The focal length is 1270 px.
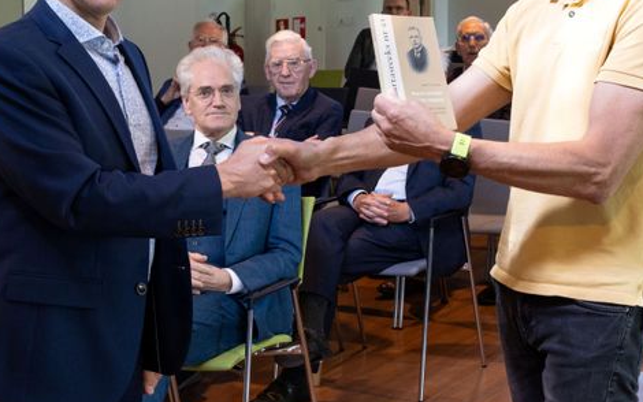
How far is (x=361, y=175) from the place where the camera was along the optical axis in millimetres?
5713

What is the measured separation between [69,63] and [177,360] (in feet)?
2.15

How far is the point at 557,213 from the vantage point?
2208mm

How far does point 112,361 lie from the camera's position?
2.39 metres

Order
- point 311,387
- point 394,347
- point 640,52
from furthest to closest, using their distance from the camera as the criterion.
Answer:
1. point 394,347
2. point 311,387
3. point 640,52

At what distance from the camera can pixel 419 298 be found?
21.3 feet

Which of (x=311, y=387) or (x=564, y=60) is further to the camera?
(x=311, y=387)

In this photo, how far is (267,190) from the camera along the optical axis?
2438 millimetres

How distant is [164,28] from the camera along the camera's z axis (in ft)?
32.5

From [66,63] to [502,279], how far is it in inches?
34.6

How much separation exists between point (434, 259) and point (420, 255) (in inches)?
2.4

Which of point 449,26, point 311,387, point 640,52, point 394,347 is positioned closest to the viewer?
point 640,52

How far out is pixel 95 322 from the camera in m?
2.36

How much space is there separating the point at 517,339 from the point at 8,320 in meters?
0.92

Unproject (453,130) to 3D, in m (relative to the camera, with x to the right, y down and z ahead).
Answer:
(0.24, -0.13, 2.28)

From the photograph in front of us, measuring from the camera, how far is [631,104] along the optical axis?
6.79 ft

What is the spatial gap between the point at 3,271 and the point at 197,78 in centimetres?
199

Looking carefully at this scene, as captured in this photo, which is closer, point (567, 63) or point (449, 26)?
point (567, 63)

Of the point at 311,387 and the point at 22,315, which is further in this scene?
the point at 311,387

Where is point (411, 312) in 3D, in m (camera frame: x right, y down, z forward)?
(0.44, 0.55, 6.35)

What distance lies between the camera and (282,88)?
18.9ft

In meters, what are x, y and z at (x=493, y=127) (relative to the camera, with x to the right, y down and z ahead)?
(0.82, -0.35, 6.09)

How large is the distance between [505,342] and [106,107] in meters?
0.86
